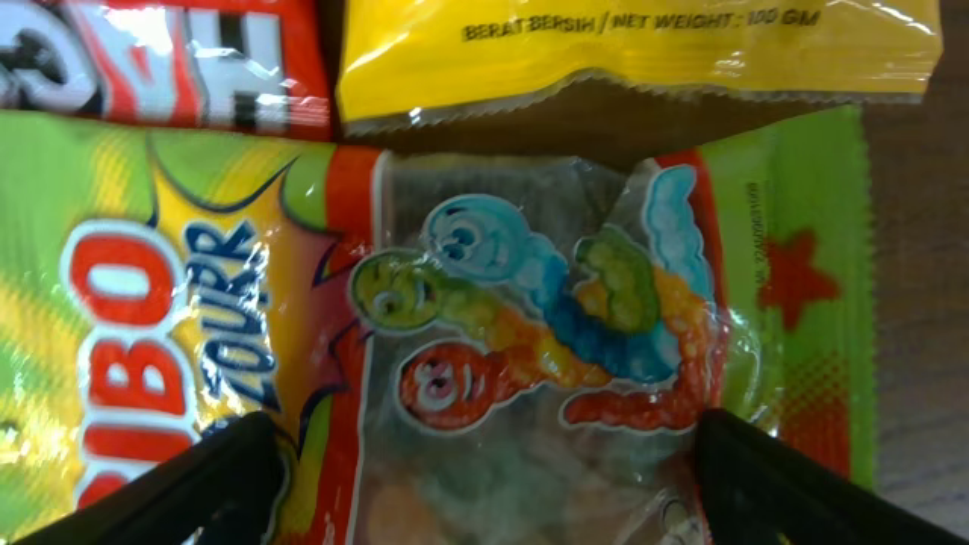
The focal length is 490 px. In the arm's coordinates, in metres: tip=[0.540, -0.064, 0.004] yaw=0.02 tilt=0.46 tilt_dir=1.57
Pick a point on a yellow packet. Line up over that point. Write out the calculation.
Yellow packet: pixel (479, 55)
Going straight down, the gripper lands at: (479, 450)
Gap right in the image: about -0.001 m
Gap up in the image: about 0.074 m
Image right, in the arm's axes = (cos(yaw), sin(yaw)) = (cos(0.02), sin(0.02)) = (1.000, 0.020)
Image up, in the arm's axes = (-sin(yaw), cos(yaw)) = (-0.020, 1.000)
Move = gap right * image right + gap up * image up = -0.001 * (1.000, 0.020) + 0.074 * (-0.020, 1.000) = (-0.002, 0.074) m
Goal = tip + move = (0.540, -0.064) + (-0.002, 0.074) = (0.538, 0.010) m
Length of the move = sqrt((-0.002)^2 + 0.074^2) = 0.074 m
Lined up before the move (within 0.02 m)? 0.074 >= 0.02, so no
